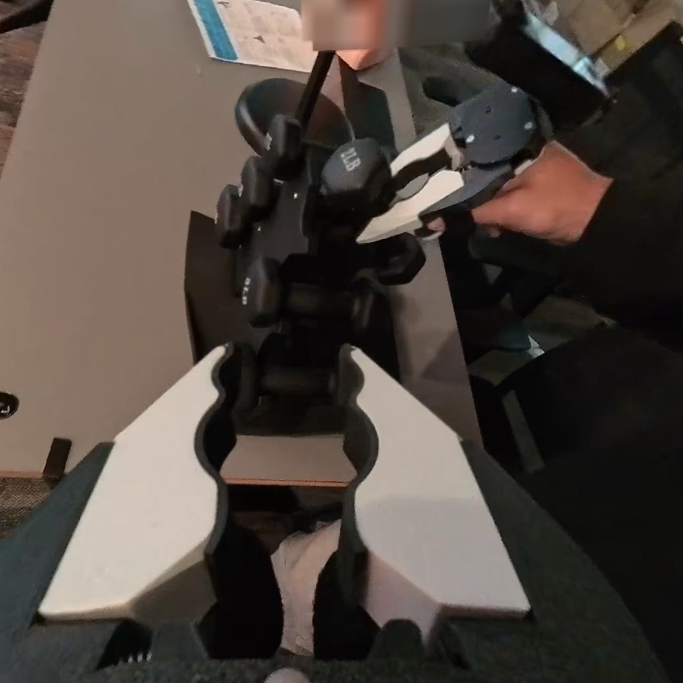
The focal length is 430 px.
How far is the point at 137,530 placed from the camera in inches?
2.64

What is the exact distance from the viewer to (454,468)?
0.088m

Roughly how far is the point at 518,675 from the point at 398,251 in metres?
0.410

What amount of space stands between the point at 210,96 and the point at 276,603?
875mm

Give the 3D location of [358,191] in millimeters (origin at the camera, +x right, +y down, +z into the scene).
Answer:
(11, -116, 371)

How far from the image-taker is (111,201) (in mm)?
646

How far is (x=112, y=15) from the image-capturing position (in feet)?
2.806

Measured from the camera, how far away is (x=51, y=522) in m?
0.067

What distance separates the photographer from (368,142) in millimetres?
386

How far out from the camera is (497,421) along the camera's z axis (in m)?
1.123

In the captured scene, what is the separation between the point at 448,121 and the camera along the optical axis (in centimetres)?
39.6

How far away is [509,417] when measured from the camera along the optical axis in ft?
3.789

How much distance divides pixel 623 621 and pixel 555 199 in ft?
1.241

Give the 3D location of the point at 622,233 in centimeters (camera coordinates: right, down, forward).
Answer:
(22.5, -8.2, 39.5)

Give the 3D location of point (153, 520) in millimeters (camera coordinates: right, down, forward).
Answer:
(-33, 32, 69)
